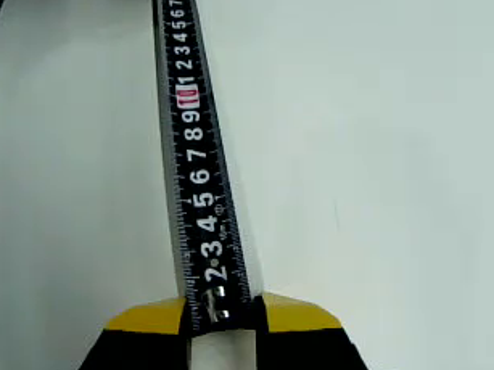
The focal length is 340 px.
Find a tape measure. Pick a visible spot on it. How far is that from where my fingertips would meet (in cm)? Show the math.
Where the fingertips would meet: at (222, 294), depth: about 12.5 cm
Tape measure: at (205, 224), depth: about 12.8 cm
Forward = object depth - fingertip depth = 12.8 - 12.5 = 0.3 cm
Right of the fingertips: about -0.7 cm
Down from the fingertips: about -2.9 cm
Total distance = sqrt(forward^2 + right^2 + down^2) = sqrt(0.3^2 + (-0.7)^2 + (-2.9)^2) = 3.0 cm
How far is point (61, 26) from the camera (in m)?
0.202
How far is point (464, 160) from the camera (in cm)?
14.4
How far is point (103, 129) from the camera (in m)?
0.164
